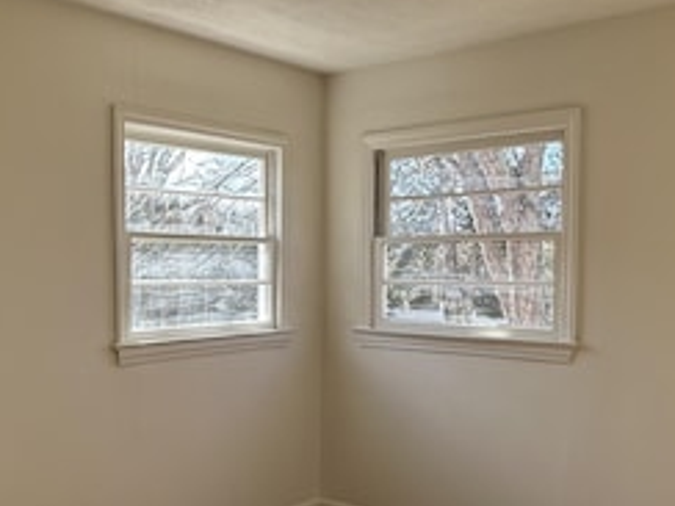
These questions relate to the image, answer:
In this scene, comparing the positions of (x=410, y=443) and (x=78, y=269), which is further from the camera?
(x=410, y=443)

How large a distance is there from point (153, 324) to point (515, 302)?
5.53 ft

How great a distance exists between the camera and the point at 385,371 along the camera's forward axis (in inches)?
172

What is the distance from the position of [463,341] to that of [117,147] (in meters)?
1.85

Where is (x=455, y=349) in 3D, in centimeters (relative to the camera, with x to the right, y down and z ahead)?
(56, 48, 411)

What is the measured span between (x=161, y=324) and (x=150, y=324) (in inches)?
2.8

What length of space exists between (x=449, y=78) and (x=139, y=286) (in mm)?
1775

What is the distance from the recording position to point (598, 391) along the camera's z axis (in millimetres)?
3691

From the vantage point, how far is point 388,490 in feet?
14.2

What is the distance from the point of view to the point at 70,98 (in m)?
3.35

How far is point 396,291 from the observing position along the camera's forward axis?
442 centimetres

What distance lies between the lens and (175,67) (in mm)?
3792

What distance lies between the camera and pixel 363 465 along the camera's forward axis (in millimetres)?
4442

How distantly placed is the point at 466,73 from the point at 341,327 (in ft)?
4.71

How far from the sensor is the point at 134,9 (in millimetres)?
3448

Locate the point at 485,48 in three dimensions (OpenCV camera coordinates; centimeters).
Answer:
(66, -92, 405)

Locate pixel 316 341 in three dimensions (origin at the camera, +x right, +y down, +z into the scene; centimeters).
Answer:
(-12, 50, 460)

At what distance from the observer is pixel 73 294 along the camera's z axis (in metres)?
3.34

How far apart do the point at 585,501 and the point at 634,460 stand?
296 millimetres

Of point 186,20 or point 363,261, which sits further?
point 363,261

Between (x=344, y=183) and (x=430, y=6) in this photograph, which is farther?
(x=344, y=183)
